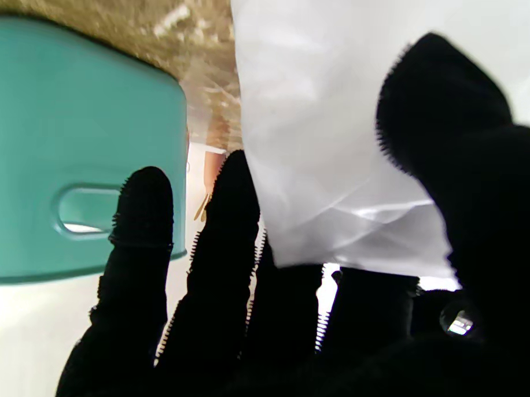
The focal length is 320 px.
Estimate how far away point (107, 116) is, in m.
0.200
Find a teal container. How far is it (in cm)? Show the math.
Position in the image: (44, 115)
Edge pixels: (46, 23), (46, 279)
Size in the image = 279 − 23 = 256 px
True size ≈ 14.5 cm
Distance from the camera = focal length × true size ÷ size in the image = 320 × 14.5 ÷ 256 = 18.1 cm
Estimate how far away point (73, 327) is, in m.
0.535
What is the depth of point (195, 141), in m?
0.591
